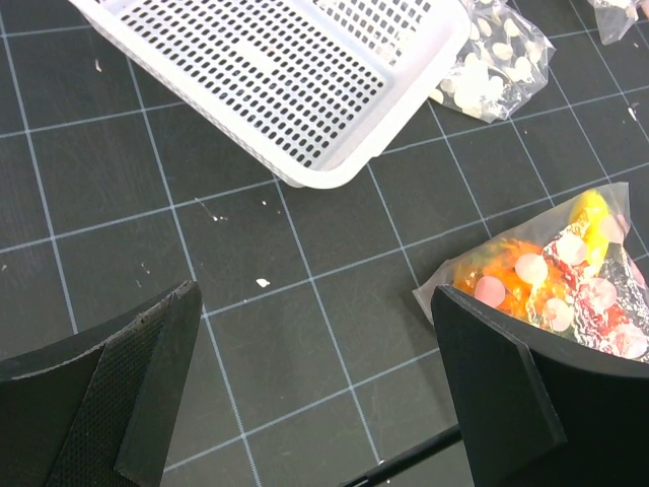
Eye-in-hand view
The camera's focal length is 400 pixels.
- How far is the orange pineapple at <507, 279> from where the picture was taken? A rough figure will do. Reply in plain English.
- That's 33 cm.
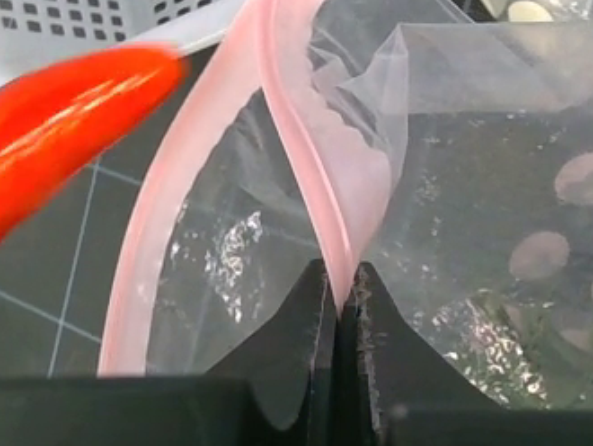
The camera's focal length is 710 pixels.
- How far is the surface at <94, 436> from where the picture was taken? A rough figure will do. Reply in plain English.
- That's 3 cm.
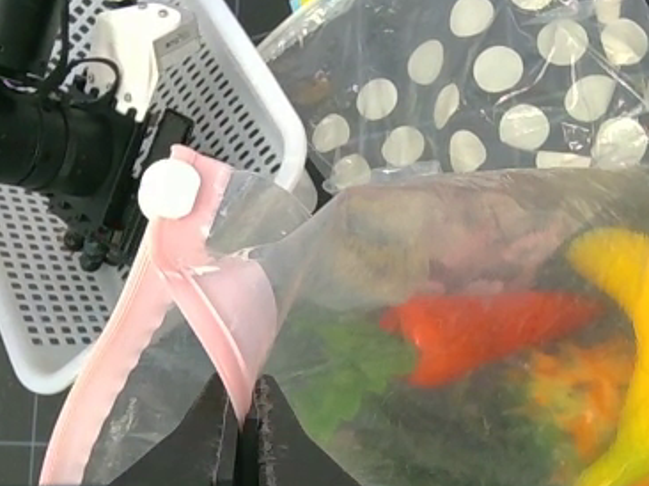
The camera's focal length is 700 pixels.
- How far is the surface at <70, 300> from where the picture was taken? A rough figure will do. Reply in plain English.
- That's 53 cm.
